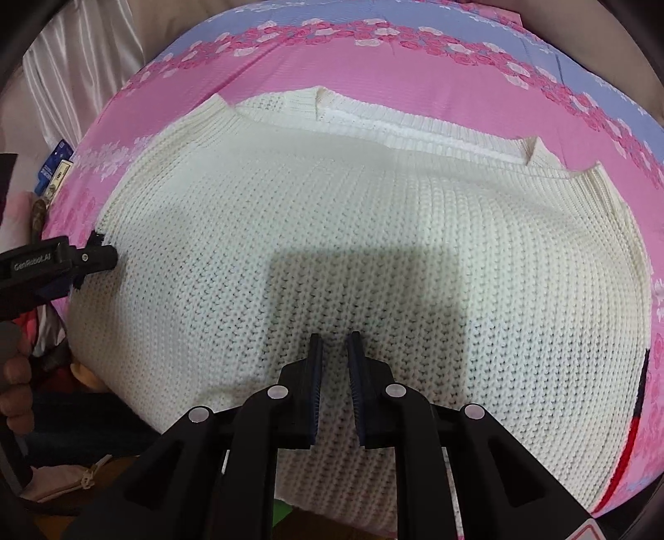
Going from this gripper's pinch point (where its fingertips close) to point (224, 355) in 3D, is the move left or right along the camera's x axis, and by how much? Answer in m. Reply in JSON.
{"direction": "left", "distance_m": 0.053}

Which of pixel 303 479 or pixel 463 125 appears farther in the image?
pixel 463 125

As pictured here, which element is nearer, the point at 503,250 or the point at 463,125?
the point at 503,250

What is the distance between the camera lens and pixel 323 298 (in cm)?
11.8

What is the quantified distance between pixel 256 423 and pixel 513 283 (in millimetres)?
123

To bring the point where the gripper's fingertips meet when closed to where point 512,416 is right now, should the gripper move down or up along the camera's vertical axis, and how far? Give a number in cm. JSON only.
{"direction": "down", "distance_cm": 2.9}

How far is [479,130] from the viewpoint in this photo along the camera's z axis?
0.165 metres

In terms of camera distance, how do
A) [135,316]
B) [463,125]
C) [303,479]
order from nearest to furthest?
[303,479] → [135,316] → [463,125]

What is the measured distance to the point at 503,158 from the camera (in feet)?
0.483

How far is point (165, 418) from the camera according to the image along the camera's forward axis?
111 mm

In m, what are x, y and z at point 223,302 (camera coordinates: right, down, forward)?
(-0.055, 0.012, 0.122)

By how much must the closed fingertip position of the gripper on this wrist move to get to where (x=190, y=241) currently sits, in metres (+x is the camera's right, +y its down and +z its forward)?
(-0.084, -0.058, 0.006)

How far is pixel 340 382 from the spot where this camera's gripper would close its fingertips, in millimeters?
26

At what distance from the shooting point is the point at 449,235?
0.117 meters

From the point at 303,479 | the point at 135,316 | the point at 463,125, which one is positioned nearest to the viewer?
the point at 303,479

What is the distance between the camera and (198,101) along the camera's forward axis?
0.245 m

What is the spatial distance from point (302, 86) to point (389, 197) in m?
0.186

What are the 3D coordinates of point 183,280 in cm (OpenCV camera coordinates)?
(-8.2, 0.1, 12.6)

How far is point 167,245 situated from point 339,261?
0.106 metres

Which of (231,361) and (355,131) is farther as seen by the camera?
(355,131)

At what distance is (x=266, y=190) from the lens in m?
0.143

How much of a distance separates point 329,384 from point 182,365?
0.081 m

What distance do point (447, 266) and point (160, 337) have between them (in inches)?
6.21

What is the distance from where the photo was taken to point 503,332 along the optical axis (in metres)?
0.098

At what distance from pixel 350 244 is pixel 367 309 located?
0.105 feet

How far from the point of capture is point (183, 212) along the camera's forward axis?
14.4cm

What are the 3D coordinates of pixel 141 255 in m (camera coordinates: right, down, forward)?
(-0.123, -0.014, 0.133)
